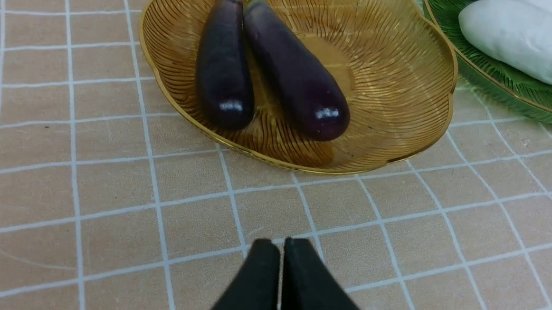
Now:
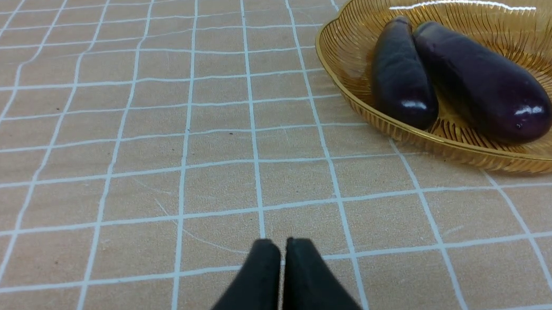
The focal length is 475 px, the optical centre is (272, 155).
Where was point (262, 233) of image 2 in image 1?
[78, 246]
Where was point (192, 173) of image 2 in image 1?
[2, 179]
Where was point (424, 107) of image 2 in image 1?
[240, 109]
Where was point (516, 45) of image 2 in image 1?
[339, 22]
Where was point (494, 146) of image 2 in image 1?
[302, 140]
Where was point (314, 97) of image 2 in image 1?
[142, 79]
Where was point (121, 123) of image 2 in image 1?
out of view
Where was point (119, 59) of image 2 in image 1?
out of view
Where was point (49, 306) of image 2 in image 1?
out of view
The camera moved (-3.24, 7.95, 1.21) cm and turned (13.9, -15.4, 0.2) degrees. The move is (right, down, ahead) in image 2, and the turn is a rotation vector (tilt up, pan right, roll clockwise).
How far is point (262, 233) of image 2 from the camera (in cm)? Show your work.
In image 1: (78, 246)
Lens distortion: small
With the camera's turn undone = (78, 246) rotated by (-13.9, 15.4, -0.2) degrees = (207, 363)
Parallax in y = 363 - 233 = 130 px
Pixels from centre = 363 - 155 = 208 px
Depth = (focal length * move down - pixels from centre * move ahead) / parallax = (475 * 7.95 - 208 * 1.21) / 130 = (3776.25 - 251.68) / 130 = 3524.57 / 130 = 27.1 cm
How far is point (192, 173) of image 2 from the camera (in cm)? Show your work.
In image 1: (2, 179)
Lens distortion: small
With the camera's turn undone = (2, 179) rotated by (-13.9, 15.4, -0.2) degrees = (145, 291)
Parallax in y = 291 - 173 = 118 px
Pixels from centre = 291 - 155 = 136 px
Depth = (focal length * move down - pixels from centre * move ahead) / parallax = (475 * 7.95 - 136 * 1.21) / 118 = (3776.25 - 164.56) / 118 = 3611.69 / 118 = 30.6 cm
